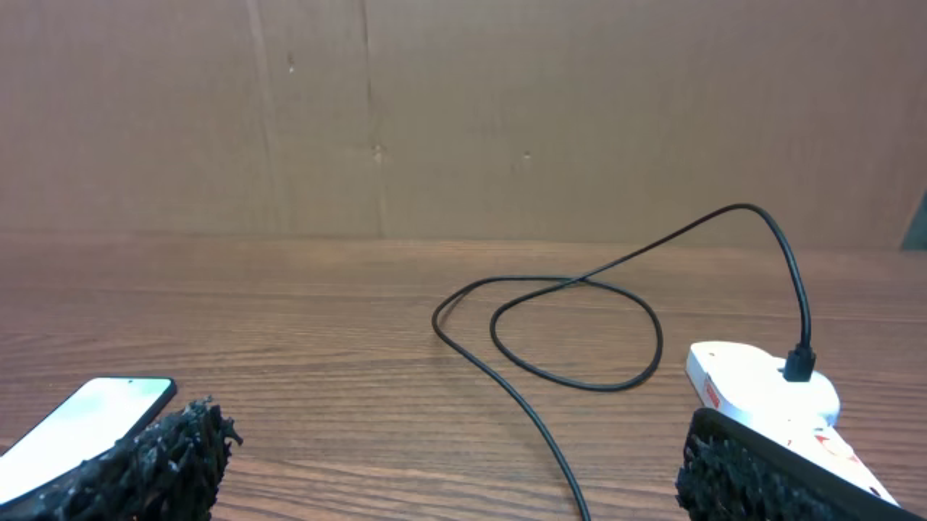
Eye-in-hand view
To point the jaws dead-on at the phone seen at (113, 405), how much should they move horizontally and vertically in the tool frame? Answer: left by 26 cm and down by 18 cm
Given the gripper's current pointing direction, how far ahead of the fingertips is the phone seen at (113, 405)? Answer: approx. 20 cm
